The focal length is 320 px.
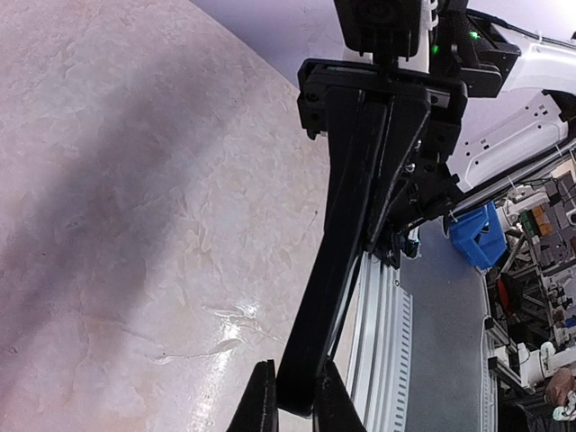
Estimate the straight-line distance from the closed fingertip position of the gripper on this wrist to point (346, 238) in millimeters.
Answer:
49

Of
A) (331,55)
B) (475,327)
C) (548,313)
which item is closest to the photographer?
(331,55)

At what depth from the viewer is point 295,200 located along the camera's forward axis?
0.402 m

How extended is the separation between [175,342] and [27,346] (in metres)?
0.116

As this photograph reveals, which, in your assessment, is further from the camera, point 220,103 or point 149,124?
point 220,103

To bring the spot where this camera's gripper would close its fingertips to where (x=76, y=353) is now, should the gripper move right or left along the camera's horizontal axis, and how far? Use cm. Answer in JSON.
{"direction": "left", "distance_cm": 14.9}

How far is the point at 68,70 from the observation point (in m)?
0.253

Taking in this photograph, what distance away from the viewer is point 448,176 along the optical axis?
0.420 m

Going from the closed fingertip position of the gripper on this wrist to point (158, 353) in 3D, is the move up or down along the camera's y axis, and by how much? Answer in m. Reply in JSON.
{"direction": "down", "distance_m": 0.053}

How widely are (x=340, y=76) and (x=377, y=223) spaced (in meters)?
0.086

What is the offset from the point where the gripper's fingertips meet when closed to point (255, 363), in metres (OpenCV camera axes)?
(-0.032, 0.080, 0.169)

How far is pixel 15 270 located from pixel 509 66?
431 mm

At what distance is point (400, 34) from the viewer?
0.115 metres

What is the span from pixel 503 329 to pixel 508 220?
2.026 ft

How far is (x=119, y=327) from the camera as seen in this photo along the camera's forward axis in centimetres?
20.3

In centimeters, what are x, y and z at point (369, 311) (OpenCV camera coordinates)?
(10.6, 12.6, 40.0)

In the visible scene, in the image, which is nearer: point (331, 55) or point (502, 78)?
point (502, 78)

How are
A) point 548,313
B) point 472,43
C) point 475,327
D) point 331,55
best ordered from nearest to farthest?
point 472,43 < point 331,55 < point 475,327 < point 548,313

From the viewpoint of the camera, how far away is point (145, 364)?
203mm

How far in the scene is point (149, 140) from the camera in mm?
293

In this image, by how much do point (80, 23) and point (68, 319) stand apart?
1.128 ft

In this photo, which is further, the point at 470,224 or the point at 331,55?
the point at 470,224

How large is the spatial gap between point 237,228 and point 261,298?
75mm

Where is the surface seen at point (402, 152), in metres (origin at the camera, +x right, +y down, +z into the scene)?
(0.055, -0.031, 0.145)

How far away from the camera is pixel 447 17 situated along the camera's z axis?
0.185m

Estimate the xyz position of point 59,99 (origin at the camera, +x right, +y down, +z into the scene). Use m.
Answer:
(-0.221, -0.113, 0.237)

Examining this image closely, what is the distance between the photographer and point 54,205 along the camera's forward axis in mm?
203
